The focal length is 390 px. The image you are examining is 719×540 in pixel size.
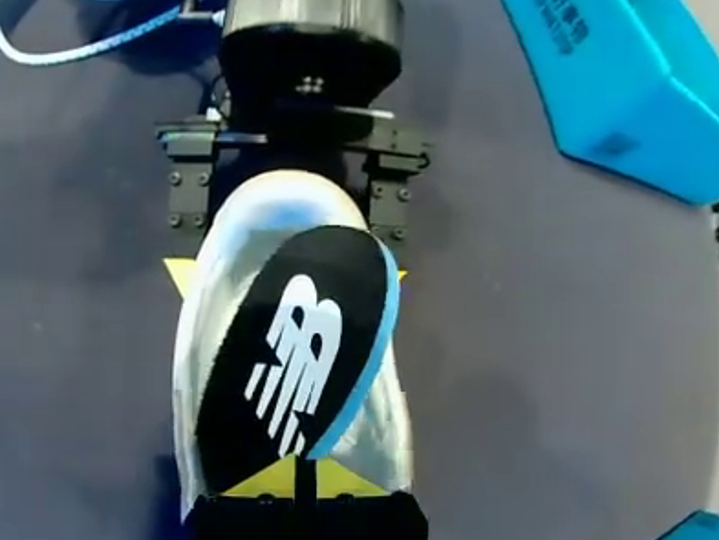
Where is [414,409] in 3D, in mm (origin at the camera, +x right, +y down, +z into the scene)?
(36, 87, 232)

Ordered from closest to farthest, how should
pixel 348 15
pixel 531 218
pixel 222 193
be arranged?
pixel 348 15 < pixel 222 193 < pixel 531 218

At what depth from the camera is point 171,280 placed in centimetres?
21.5

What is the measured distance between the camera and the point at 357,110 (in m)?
0.17

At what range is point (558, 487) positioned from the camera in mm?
245

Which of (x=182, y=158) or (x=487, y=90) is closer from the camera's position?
(x=182, y=158)

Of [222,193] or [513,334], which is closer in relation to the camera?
[222,193]

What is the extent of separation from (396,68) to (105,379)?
22.9 cm

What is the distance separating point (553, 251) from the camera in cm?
28.4

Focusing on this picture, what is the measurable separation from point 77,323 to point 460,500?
28.3 centimetres

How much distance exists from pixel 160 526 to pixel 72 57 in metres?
0.38

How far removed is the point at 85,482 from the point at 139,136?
0.24 m

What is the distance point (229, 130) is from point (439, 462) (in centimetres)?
23.4

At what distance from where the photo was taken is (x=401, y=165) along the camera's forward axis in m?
0.18

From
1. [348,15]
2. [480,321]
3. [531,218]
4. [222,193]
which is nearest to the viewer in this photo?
[348,15]

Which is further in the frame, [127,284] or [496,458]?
[496,458]

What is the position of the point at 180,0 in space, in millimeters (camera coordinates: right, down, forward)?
(-152, -259, 266)

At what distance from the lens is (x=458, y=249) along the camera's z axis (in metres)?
0.26

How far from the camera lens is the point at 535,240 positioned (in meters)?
0.28

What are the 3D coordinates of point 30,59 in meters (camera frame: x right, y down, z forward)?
(-0.294, -0.216, 0.222)

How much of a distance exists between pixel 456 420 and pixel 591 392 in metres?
0.14

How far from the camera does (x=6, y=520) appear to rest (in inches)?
5.61

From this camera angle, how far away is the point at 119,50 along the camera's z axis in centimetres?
24.3
